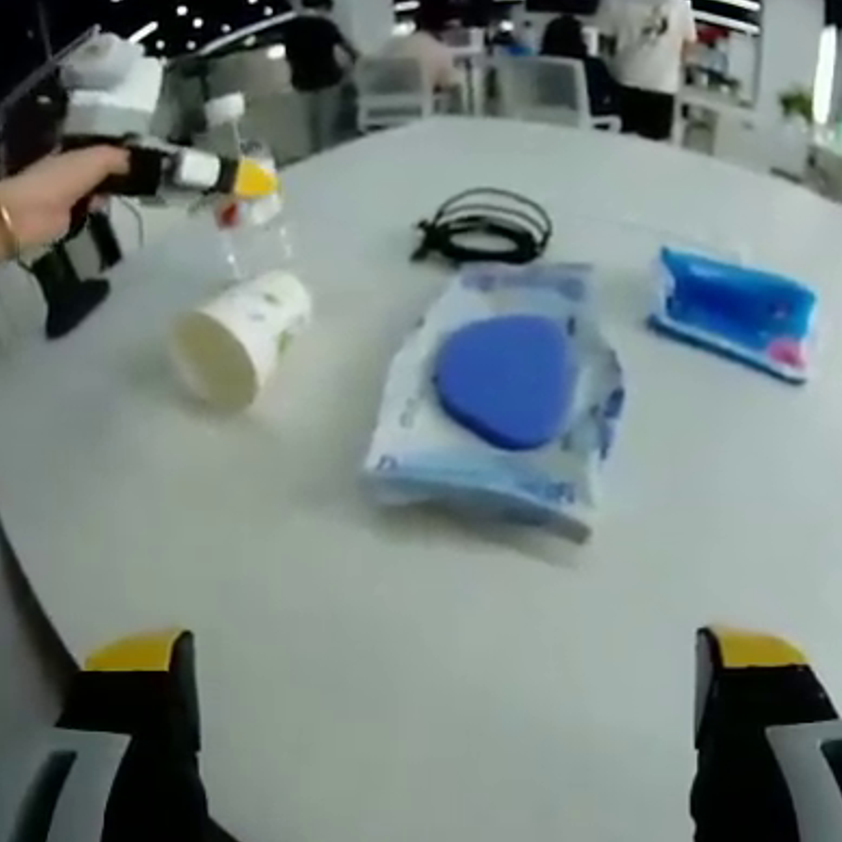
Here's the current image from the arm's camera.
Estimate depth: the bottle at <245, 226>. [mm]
322 millimetres

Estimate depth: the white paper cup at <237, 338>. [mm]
225 millimetres

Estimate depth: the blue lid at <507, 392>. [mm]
241 millimetres

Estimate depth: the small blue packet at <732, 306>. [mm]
278 millimetres

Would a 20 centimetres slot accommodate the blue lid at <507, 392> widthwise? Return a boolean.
true

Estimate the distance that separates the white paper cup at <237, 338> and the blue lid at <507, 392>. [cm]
14.8 centimetres

